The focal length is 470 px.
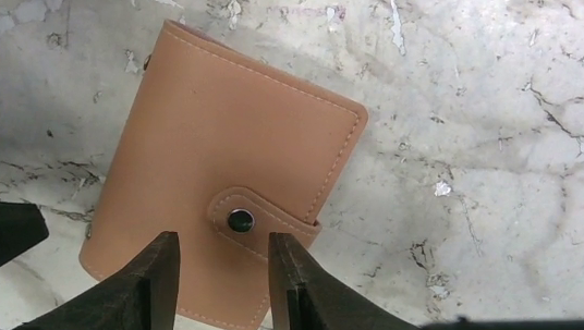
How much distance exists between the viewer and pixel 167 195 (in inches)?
6.85

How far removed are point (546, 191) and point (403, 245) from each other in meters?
0.056

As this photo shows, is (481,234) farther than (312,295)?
Yes

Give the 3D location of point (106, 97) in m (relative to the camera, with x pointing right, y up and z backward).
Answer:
(-0.072, 0.026, -0.177)

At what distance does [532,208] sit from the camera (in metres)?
0.187

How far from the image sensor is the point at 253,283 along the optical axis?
18.2 cm

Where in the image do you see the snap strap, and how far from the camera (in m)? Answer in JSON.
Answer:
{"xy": [245, 218], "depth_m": 0.175}

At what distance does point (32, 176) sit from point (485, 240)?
0.612ft

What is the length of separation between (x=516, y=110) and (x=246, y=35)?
3.91 inches

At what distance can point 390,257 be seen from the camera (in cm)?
19.6

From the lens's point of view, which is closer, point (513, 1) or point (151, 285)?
point (151, 285)

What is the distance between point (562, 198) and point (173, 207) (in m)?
0.146

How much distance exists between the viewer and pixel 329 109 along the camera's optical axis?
15.9 centimetres

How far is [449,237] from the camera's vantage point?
0.192 meters

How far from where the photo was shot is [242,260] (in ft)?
0.587

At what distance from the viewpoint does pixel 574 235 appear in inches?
7.50

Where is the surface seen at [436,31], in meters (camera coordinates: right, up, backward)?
(0.048, 0.045, -0.167)
